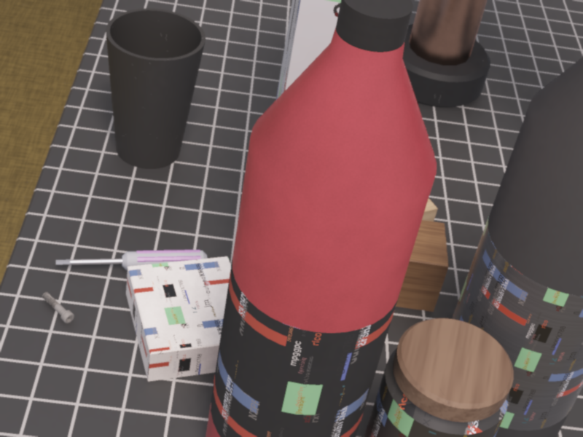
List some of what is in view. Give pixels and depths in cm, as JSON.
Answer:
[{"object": "bolt", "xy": [58, 308], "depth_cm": 67.7}, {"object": "cup", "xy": [152, 82], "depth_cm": 74.8}]

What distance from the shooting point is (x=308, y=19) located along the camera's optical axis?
0.534 m

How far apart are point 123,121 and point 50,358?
0.699ft

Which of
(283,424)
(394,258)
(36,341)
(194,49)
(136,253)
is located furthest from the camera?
(194,49)

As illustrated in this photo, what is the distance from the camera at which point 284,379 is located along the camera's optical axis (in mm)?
514

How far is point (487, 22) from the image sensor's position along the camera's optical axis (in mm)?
1082

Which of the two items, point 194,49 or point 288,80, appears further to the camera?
point 194,49

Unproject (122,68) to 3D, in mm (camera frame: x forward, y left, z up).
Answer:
(747, 124, 111)

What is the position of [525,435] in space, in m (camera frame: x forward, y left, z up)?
(0.615, -0.142, -0.131)

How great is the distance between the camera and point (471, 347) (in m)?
0.560

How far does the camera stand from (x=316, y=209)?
44.2 centimetres

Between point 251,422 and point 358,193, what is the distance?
0.168m

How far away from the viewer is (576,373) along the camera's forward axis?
58.5 centimetres

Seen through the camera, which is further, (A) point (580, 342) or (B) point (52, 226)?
(B) point (52, 226)

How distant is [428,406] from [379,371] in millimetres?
151

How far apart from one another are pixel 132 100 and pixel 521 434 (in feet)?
1.214

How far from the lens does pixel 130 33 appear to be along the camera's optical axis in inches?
31.03

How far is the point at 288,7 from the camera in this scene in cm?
104.4
